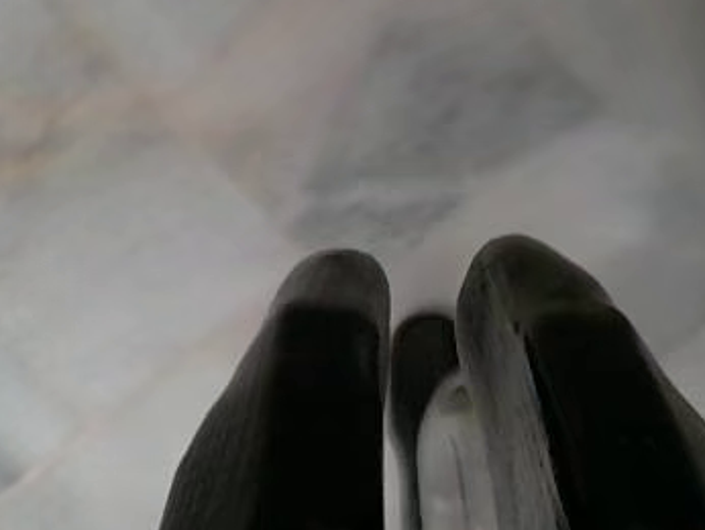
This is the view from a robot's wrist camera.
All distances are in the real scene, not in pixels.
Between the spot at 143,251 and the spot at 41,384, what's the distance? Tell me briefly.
Looks like 14.5 centimetres.

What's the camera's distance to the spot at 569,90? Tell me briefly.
67.2 centimetres.

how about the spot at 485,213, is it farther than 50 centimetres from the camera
yes

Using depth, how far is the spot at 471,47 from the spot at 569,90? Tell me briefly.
Estimated: 8.8 centimetres.

